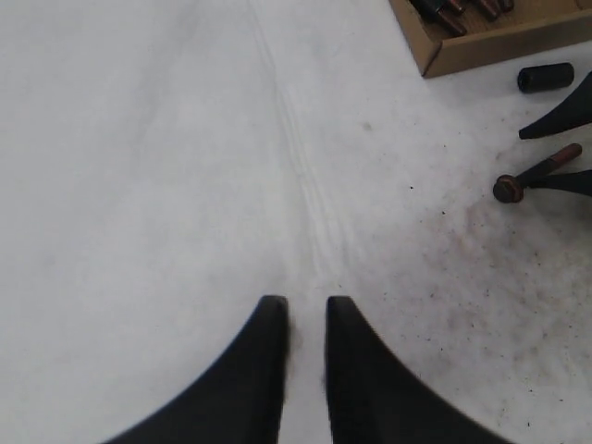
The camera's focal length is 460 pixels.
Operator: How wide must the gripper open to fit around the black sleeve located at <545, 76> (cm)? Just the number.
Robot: 1.9
